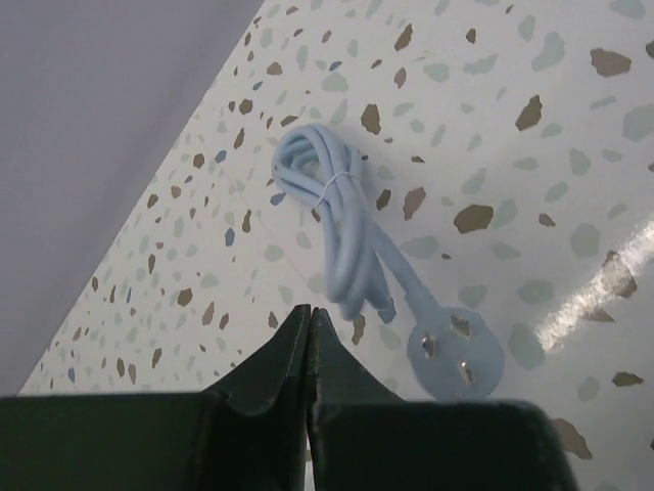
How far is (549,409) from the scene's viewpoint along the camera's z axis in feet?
0.583

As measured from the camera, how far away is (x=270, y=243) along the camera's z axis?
0.988ft

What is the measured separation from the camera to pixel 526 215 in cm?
20.0

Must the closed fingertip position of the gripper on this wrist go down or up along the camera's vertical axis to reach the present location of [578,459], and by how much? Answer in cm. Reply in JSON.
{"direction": "down", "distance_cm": 6.5}

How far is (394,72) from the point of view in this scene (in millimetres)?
266

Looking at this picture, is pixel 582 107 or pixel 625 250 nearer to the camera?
pixel 625 250

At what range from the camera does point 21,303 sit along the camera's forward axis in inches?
18.15

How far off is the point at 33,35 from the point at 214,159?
0.543ft

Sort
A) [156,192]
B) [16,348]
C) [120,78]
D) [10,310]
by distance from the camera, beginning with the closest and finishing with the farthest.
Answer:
[120,78]
[156,192]
[10,310]
[16,348]

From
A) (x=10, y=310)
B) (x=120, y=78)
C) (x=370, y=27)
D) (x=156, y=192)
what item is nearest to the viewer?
(x=370, y=27)

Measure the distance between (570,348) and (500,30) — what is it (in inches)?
7.05

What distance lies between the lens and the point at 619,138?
18.3 cm

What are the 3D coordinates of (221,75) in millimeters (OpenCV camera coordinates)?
(-110, -169, 386)

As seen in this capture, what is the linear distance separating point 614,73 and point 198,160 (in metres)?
0.325

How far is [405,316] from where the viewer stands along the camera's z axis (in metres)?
0.227

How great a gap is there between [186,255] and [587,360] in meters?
0.311

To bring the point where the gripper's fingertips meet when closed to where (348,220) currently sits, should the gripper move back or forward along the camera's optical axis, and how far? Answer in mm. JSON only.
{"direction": "forward", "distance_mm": 53}

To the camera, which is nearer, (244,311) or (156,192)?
(244,311)

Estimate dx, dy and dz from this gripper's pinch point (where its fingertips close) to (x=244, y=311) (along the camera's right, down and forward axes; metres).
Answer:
(-0.059, 0.023, 0.154)

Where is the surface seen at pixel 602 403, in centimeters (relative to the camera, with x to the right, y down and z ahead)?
(11.4, 6.6, 16.7)

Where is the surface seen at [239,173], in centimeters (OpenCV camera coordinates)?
(-8.0, -6.4, 34.0)

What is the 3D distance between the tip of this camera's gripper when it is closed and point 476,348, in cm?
9.9

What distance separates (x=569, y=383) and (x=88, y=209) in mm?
467

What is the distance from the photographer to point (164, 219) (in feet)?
1.293

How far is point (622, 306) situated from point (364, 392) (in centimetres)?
15.3

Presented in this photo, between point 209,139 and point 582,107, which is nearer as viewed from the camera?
point 582,107

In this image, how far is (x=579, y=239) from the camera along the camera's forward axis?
184 mm
